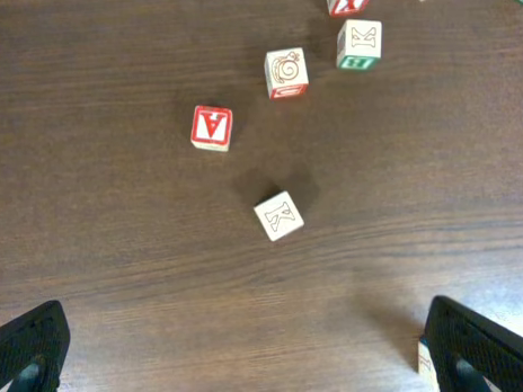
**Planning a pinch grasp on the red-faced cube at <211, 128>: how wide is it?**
Just about 33 mm.

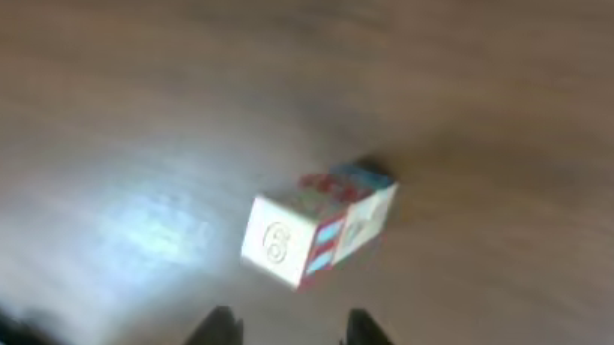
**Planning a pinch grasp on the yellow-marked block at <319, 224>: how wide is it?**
Just about 42 mm.

